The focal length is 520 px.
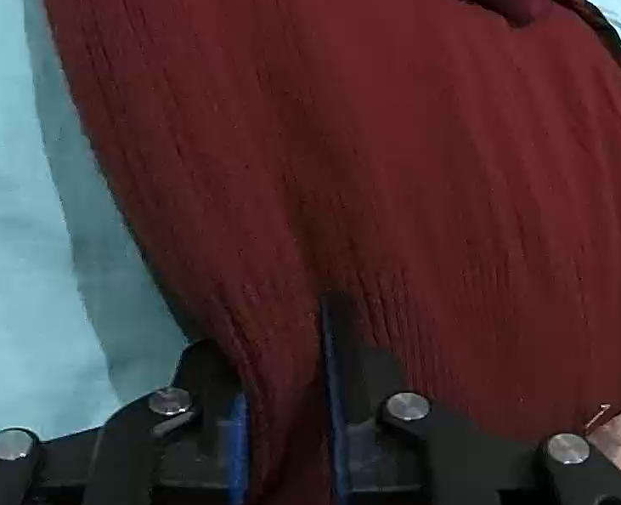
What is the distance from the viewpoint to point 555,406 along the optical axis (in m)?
0.19

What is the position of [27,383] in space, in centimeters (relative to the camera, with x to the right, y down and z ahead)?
(-5.9, 3.0, 9.8)

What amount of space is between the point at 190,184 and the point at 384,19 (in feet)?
0.42

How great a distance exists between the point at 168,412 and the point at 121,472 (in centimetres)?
1.6

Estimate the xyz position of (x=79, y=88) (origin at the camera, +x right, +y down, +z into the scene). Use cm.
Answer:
(-5.7, -3.9, 11.5)

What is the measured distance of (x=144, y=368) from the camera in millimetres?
115

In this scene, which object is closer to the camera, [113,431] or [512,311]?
[113,431]

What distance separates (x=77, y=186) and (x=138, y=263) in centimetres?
2.3

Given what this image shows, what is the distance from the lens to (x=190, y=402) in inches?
3.33

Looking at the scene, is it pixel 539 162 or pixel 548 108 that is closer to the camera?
pixel 539 162

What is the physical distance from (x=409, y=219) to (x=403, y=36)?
89mm

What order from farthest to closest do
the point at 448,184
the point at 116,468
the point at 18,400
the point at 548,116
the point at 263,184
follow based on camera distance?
the point at 548,116
the point at 448,184
the point at 263,184
the point at 18,400
the point at 116,468

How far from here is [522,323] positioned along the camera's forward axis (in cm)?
18.4

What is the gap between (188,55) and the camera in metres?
0.13

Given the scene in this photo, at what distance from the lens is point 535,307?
191mm

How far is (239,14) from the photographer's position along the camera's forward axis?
14.7 centimetres

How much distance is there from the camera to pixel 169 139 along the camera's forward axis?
0.12m

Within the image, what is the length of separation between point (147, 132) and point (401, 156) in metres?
0.09

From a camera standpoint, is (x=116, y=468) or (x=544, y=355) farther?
(x=544, y=355)

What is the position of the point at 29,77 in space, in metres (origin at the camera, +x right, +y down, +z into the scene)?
(-0.071, -0.042, 0.113)

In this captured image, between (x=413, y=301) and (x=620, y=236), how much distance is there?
17.5 centimetres

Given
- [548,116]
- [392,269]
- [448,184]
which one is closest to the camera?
[392,269]

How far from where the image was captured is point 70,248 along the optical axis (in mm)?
110
